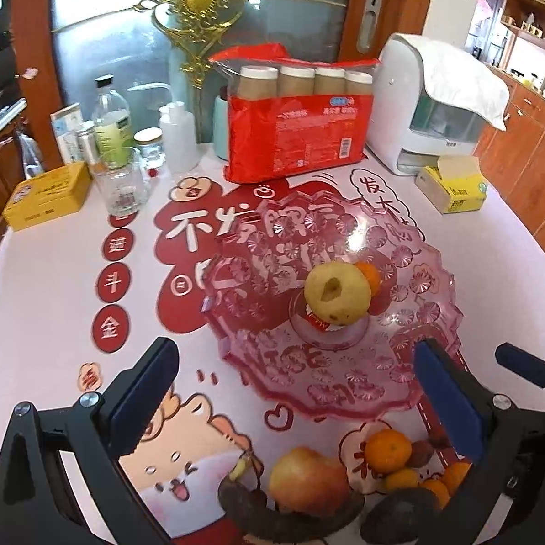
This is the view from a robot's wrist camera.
**Question:** Comparing the yellow box @ [455, 187] with the brown-speckled yellow pear @ [335, 290], which is smaller in real life?
1: the brown-speckled yellow pear
2: the yellow box
**Answer:** 1

**Question:** In camera terms, the target is the brown-speckled yellow pear @ [335, 290]: what left/right, up/down and forward/back move should the yellow box @ [455, 187] make to get there?
1: right by 0.270 m / down by 0.173 m / back by 0.180 m
2: left by 0.270 m / down by 0.173 m / back by 0.180 m
3: right by 0.270 m / up by 0.173 m / back by 0.180 m
4: left by 0.270 m / up by 0.173 m / back by 0.180 m
**Answer:** 2

**Question:** Camera directions only: what left/right, up/down and forward/back move takes the orange @ [386, 449] to the yellow box @ [455, 187]?
1: left by 0.228 m / down by 0.317 m / forward by 0.260 m
2: left by 0.228 m / up by 0.317 m / forward by 0.260 m
3: right by 0.228 m / up by 0.317 m / forward by 0.260 m
4: right by 0.228 m / down by 0.317 m / forward by 0.260 m
**Answer:** 3

**Question:** The spot occupied by the red apple @ [308, 482] is where the brown-speckled yellow pear @ [335, 290] needs to end up; what move in the camera's left/right, up/down and forward/back directions gets it there?
1: left by 0.033 m / up by 0.138 m / back by 0.120 m
2: right by 0.033 m / up by 0.138 m / back by 0.120 m
3: right by 0.033 m / down by 0.138 m / back by 0.120 m
4: left by 0.033 m / down by 0.138 m / back by 0.120 m
**Answer:** 4

